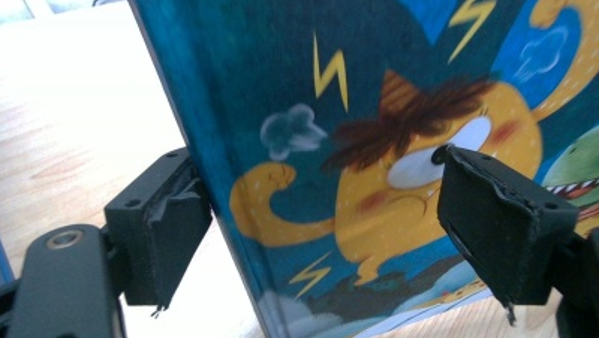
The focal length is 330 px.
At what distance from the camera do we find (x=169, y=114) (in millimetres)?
280

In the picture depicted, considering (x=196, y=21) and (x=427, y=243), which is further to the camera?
(x=427, y=243)

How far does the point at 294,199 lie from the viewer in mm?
95

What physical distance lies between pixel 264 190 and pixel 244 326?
12.7 centimetres

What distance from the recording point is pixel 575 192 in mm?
143

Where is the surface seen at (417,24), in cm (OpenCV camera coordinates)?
(2.9, -3.5, 7.9)

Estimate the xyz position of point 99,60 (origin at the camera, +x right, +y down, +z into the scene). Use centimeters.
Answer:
(-19.3, -10.5, 31.5)

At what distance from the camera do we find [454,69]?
0.290 ft

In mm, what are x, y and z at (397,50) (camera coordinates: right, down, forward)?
(25, -31, 84)

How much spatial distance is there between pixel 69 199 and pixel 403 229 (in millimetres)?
218

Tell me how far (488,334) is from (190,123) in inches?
8.36

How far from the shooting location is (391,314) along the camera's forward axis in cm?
17.1

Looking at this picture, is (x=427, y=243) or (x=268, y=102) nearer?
(x=268, y=102)

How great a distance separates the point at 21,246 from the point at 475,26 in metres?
0.260

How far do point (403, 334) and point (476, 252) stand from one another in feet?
0.398

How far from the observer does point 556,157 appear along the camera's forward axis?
0.406ft

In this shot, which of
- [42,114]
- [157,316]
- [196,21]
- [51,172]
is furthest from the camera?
[42,114]

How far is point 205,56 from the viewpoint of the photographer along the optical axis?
0.069 meters

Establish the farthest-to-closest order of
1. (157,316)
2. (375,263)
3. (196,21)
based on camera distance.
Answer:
1. (157,316)
2. (375,263)
3. (196,21)

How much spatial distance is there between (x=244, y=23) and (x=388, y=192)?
66 mm

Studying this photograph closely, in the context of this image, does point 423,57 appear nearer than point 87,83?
Yes

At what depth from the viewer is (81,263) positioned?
0.200 ft

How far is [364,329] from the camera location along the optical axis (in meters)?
0.170
